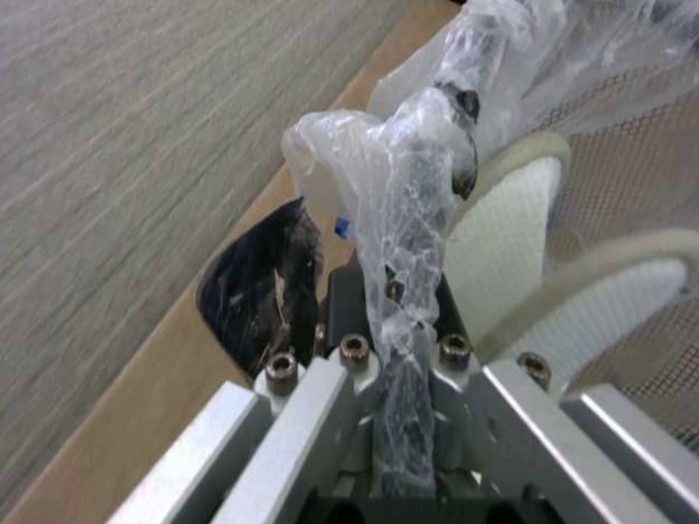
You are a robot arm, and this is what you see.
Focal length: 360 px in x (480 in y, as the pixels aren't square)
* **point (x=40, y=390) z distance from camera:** 15.3 inches.
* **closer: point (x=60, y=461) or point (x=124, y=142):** Point (x=60, y=461).
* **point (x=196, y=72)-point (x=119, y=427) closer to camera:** Point (x=119, y=427).
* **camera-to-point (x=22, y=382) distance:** 15.3 inches.
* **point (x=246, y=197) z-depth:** 22.2 inches.
